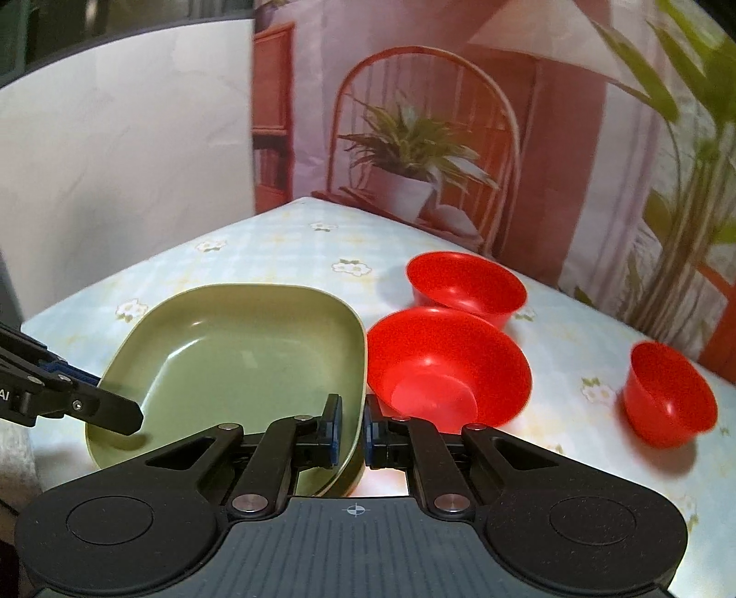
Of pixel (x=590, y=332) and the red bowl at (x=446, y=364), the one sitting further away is pixel (x=590, y=332).
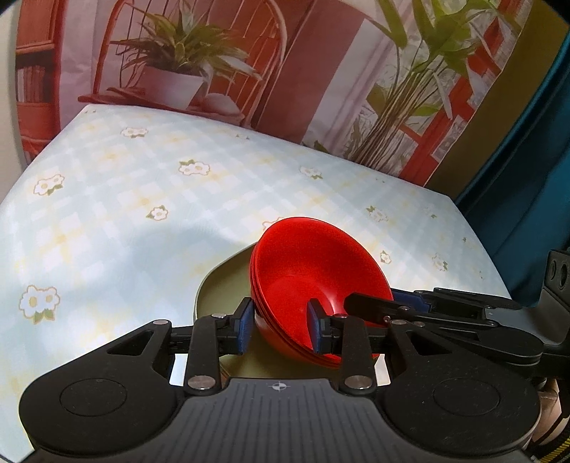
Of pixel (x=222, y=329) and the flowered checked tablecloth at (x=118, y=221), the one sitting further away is the flowered checked tablecloth at (x=118, y=221).
